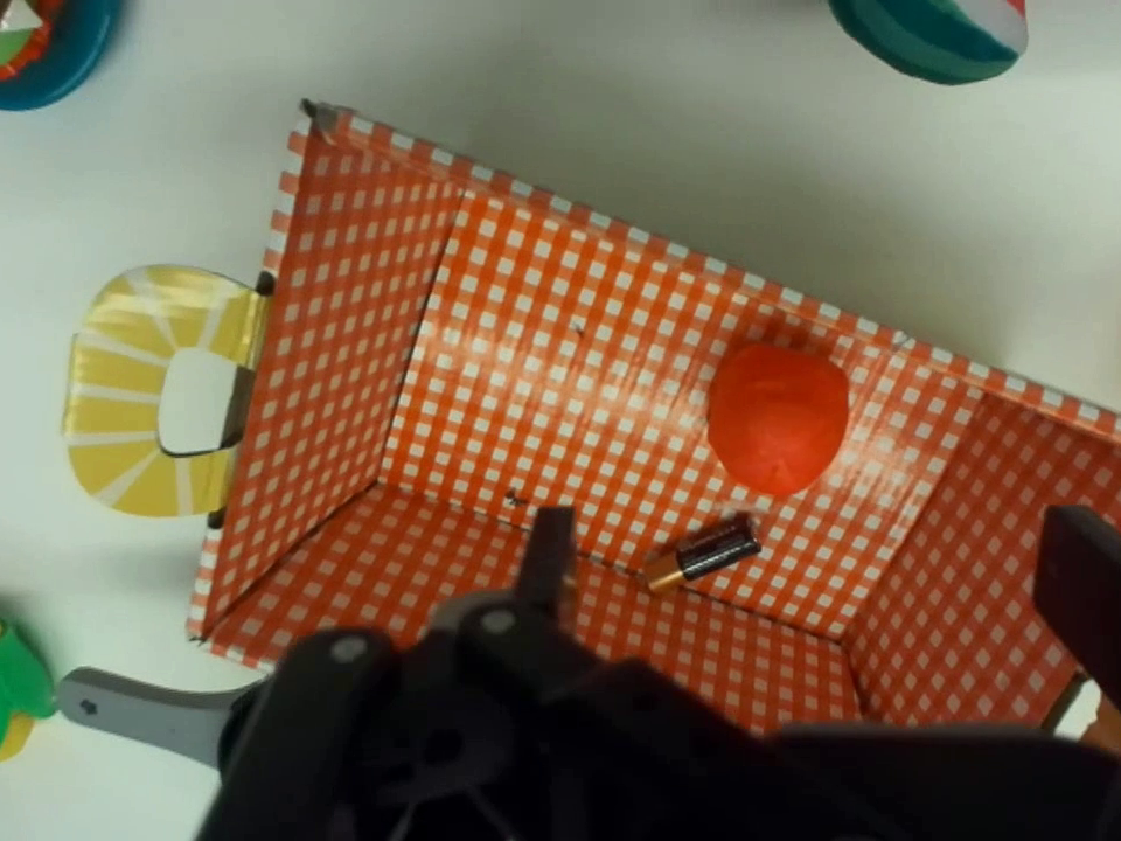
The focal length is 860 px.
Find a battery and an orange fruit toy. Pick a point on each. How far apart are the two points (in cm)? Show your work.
Battery: at (704, 554), depth ≈ 34.7 cm
Orange fruit toy: at (779, 418), depth ≈ 28.8 cm
Offset in the image plane ≈ 5.8 cm
Depth offset = 34.7 - 28.8 = 5.9 cm
Distance = sqrt(offset in the image plane^2 + depth offset^2) = sqrt(5.8^2 + 5.9^2) = 8.3 cm
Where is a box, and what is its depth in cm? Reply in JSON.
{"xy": [522, 315], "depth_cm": 32.5}
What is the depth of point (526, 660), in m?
0.106
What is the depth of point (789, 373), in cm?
29.4
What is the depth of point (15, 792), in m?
0.460
